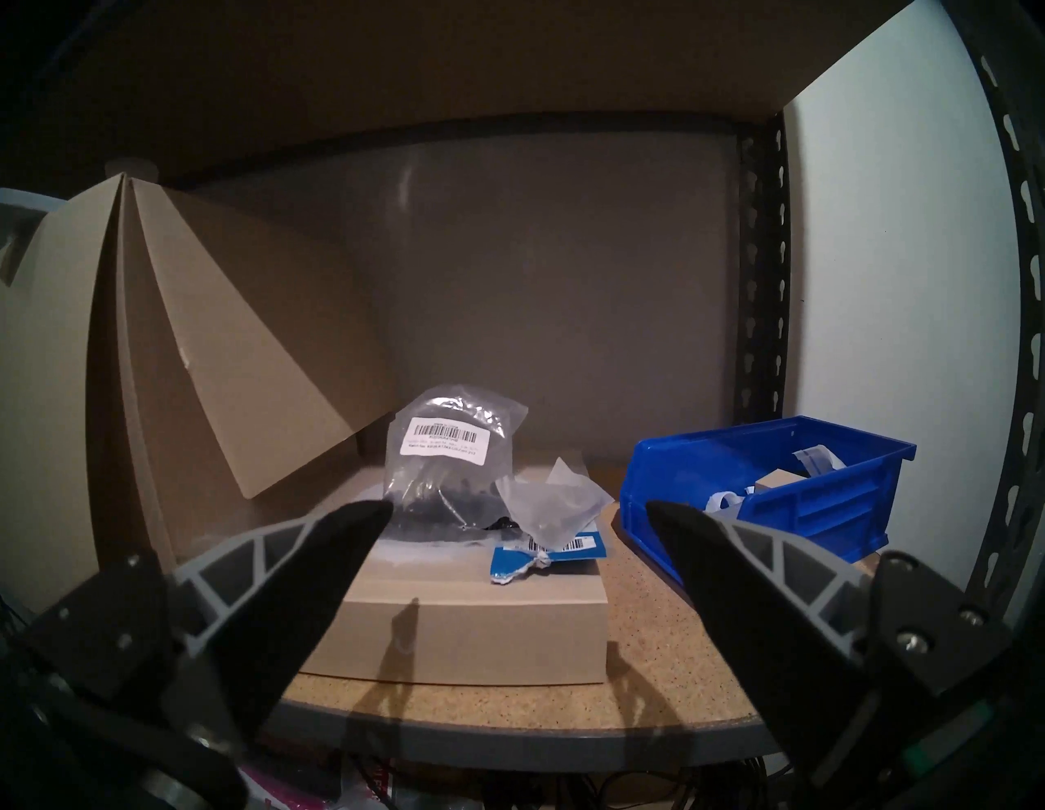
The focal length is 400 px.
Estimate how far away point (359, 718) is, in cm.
15.2
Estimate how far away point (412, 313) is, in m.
0.43
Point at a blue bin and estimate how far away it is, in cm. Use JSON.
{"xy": [792, 508], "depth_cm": 20.1}
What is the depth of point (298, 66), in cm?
23.7
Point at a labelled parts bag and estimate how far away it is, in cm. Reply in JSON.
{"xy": [446, 469], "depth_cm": 21.6}
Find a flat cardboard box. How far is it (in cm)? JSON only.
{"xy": [481, 616], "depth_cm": 16.3}
